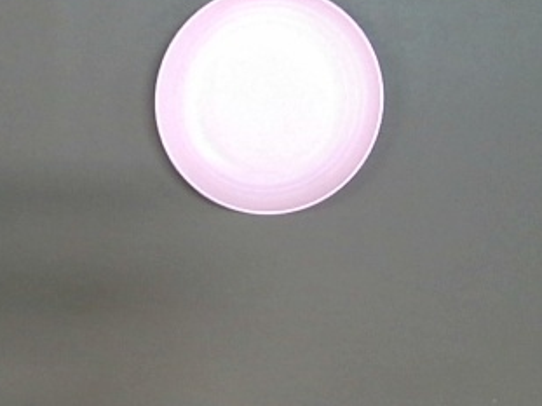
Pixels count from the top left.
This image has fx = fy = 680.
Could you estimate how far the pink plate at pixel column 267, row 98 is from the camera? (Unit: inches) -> 23.8
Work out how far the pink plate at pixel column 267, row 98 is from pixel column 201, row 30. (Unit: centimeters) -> 8.4
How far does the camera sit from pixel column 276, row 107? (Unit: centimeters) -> 60.7
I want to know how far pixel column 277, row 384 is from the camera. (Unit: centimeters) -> 66.2
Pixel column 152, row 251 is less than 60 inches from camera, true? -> yes
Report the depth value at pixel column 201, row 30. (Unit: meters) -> 0.577
